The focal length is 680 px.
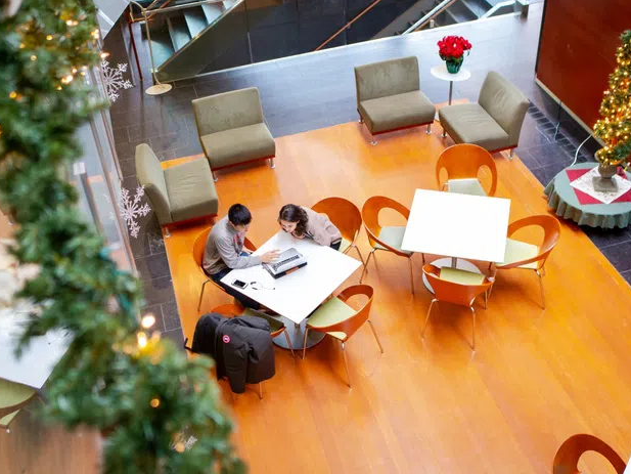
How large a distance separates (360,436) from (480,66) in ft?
22.1

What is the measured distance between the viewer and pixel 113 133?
363 inches

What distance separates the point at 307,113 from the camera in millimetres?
9611

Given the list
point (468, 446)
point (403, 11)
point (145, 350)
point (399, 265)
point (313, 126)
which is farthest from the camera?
point (403, 11)

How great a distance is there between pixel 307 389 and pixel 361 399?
0.49m

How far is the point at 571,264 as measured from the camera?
7009 millimetres

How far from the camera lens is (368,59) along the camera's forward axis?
10.8m

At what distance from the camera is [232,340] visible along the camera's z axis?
211 inches

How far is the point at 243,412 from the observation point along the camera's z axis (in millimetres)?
5886

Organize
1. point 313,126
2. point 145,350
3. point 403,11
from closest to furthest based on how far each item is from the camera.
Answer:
1. point 145,350
2. point 313,126
3. point 403,11

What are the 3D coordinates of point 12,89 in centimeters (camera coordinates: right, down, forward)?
(-80, -39, 177)

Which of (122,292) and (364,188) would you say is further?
(364,188)

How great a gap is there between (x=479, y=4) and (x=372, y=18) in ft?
6.37

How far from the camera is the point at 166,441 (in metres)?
1.38

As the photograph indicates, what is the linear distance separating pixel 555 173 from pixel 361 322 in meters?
3.72

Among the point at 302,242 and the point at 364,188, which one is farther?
the point at 364,188

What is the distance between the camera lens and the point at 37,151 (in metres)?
1.69

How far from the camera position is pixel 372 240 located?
6.71m

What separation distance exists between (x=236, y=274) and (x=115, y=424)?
15.3 feet

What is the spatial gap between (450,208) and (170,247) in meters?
3.09

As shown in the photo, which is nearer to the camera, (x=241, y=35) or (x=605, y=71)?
(x=605, y=71)

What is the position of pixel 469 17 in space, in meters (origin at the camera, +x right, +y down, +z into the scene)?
(2.63, -3.73, 11.57)

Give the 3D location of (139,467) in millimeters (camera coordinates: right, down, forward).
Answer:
(-346, 453, 1331)
